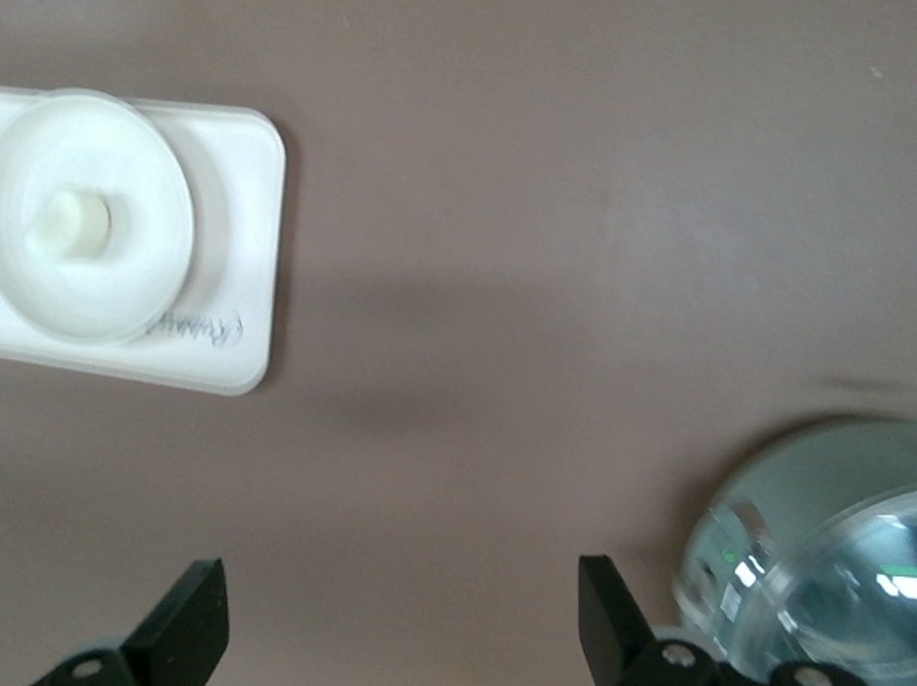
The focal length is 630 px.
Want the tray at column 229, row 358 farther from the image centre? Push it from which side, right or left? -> right
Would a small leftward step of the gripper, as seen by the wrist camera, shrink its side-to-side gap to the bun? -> yes
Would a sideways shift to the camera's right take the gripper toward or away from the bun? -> away from
